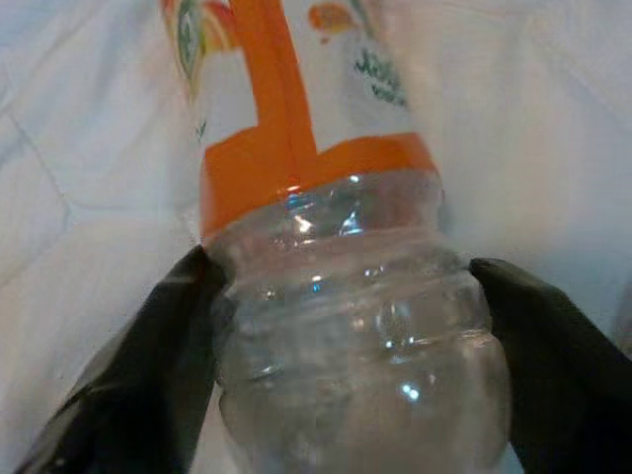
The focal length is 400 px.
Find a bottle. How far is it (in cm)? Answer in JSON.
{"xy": [362, 360], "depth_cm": 6.9}
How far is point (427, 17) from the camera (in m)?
0.129
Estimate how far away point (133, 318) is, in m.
0.070
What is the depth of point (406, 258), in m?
0.075
